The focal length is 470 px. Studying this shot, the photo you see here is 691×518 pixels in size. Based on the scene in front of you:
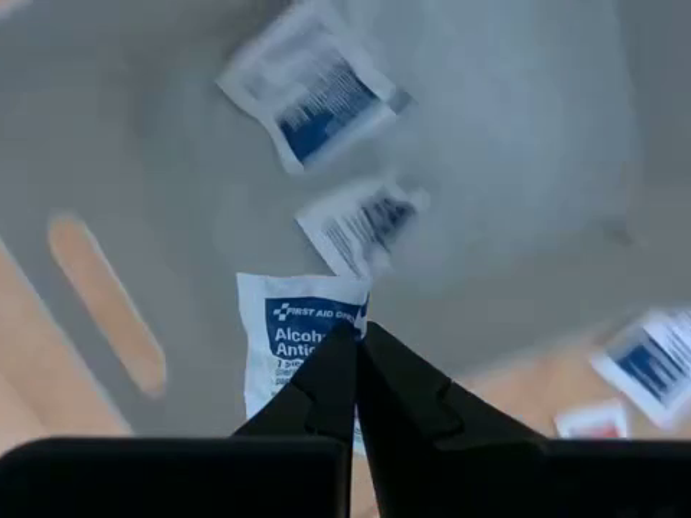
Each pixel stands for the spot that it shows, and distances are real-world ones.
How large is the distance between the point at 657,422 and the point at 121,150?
0.269m

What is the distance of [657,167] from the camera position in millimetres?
188

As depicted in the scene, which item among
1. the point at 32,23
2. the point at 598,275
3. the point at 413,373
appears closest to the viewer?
the point at 413,373

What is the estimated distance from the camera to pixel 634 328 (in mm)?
214

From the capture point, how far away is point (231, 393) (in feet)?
0.674

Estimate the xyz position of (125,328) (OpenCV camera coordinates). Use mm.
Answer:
(-93, 30, 189)

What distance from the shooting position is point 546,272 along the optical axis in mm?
200

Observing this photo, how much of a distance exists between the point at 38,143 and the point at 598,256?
0.222m

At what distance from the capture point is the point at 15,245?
171 millimetres

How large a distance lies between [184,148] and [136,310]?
7.1 centimetres

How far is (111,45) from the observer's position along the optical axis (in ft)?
0.486

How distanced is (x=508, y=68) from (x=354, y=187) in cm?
6.7

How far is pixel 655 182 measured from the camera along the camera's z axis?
7.47 inches

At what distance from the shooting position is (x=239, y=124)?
0.534ft

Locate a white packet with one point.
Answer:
(301, 341)

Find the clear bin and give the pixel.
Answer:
[16,144]

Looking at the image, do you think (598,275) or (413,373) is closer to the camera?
(413,373)

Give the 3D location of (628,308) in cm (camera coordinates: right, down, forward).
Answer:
(12.1, 2.1, 21.0)
